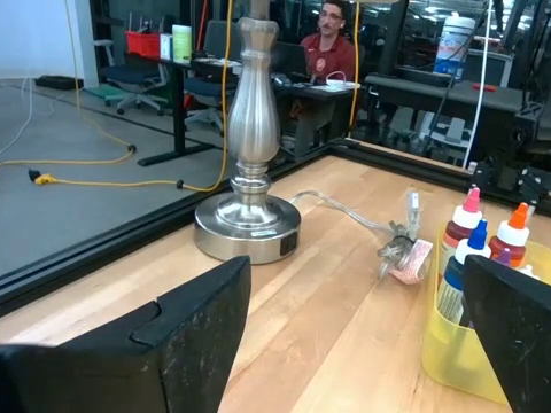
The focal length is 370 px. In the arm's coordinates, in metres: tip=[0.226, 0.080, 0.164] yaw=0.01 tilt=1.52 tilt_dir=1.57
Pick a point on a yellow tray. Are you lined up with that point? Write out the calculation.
Yellow tray: pixel (456, 365)
Spot straight below the gripper: below the picture
Gap right in the picture: about 0.110 m
Gap up in the picture: about 0.114 m
Picture right, in the arm's axes = (cos(yaw), sin(yaw)) = (cos(0.01), sin(0.01)) = (1.000, 0.010)
Picture up, in the arm's axes = (-sin(yaw), cos(yaw)) = (-0.010, 1.000)
Move = gap right * picture right + gap up * picture up = 0.110 * (1.000, 0.010) + 0.114 * (-0.010, 1.000) = (0.109, 0.115) m
Target = tip + move = (0.226, 0.080) + (0.109, 0.115) = (0.335, 0.195) m
Length of the move = sqrt(0.109^2 + 0.115^2) = 0.158 m
Lined up (within 0.02 m)? 0.158 >= 0.02, so no
